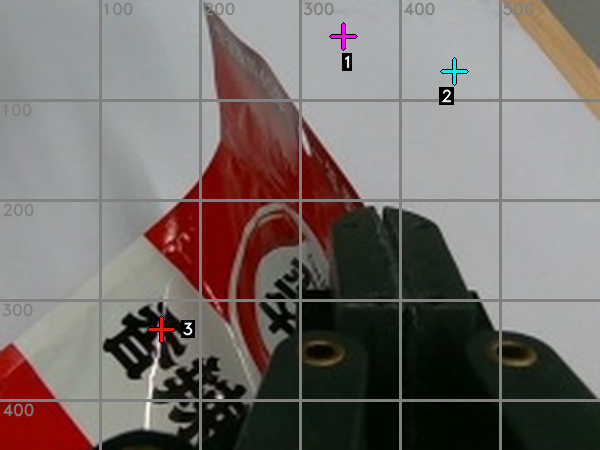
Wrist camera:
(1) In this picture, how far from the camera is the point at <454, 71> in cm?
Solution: 39.3
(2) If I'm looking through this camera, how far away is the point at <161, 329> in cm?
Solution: 23.5
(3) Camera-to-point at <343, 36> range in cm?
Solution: 37.6
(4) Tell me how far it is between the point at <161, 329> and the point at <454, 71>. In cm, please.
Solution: 26.7
